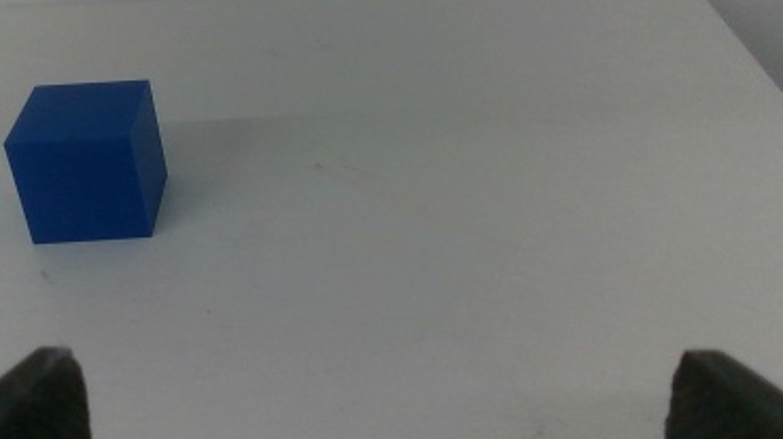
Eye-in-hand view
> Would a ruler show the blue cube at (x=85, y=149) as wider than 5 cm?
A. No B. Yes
B. Yes
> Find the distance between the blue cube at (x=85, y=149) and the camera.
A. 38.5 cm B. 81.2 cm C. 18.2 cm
A. 38.5 cm
